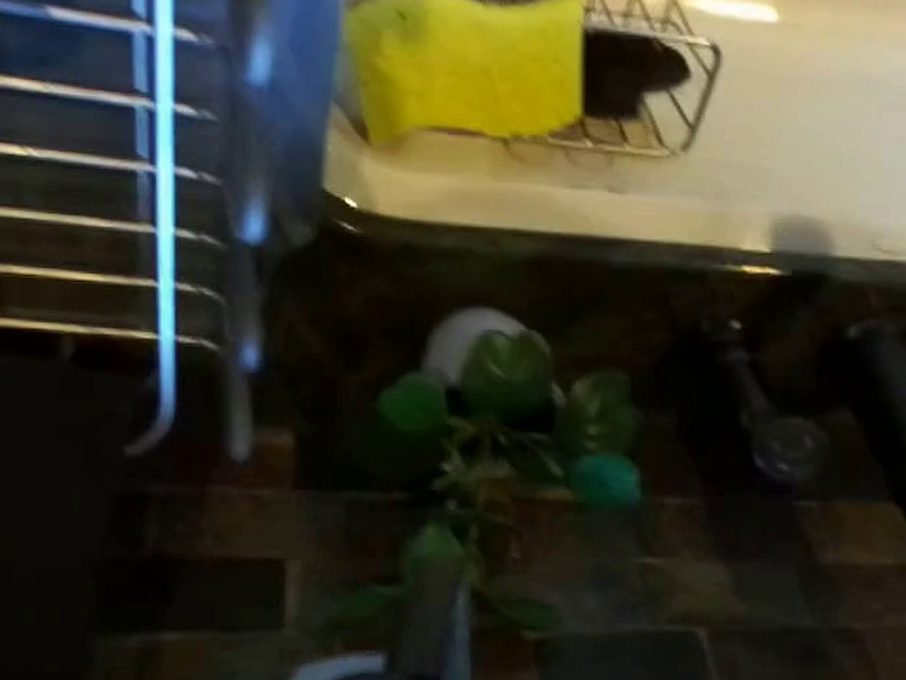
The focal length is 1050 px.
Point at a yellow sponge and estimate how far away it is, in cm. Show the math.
Position in the image: (465, 65)
Edge pixels: (352, 66), (581, 56)
Size in pixels = √((581 - 352)² + (66 - 56)²) = 229 px
Real size ≈ 11.7 cm
Depth = focal length · real size / size in pixels = 1050 · 11.7 / 229 = 53.6 cm
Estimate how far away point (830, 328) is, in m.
0.636
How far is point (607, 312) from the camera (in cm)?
60.1
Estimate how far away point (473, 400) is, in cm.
52.1
